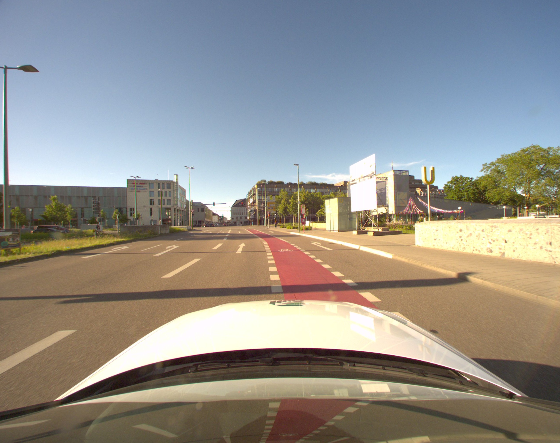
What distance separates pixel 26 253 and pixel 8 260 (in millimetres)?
2585

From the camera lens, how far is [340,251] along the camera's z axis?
10.7m

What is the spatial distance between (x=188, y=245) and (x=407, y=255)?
39.8 feet

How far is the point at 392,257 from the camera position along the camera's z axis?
856cm

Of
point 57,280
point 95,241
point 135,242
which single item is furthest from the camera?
point 135,242

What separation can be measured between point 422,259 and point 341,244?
6.40 m

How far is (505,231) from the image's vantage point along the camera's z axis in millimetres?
7749

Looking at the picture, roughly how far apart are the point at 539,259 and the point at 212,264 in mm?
11012

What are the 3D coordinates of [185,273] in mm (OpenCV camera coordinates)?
(-2906, 1549, 6179)

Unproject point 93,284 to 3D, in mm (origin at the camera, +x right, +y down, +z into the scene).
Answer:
(-4645, 1539, 5109)

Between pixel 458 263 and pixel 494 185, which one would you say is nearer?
pixel 458 263

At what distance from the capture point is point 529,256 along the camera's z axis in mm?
7149

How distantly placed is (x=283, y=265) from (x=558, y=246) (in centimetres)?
862

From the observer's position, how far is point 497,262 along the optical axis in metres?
6.77

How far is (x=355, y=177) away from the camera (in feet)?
68.1

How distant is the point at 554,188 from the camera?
2496 inches

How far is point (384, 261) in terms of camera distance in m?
7.84

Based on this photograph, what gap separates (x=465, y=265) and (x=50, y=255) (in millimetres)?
15844

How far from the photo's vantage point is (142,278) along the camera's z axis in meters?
5.66

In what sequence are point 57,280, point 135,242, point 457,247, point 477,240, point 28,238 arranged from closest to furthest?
point 57,280
point 477,240
point 457,247
point 135,242
point 28,238

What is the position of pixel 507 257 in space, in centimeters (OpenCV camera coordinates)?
(820, 133, 769)

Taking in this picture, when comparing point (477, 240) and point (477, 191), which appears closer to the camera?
point (477, 240)

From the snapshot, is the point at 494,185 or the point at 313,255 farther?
the point at 494,185
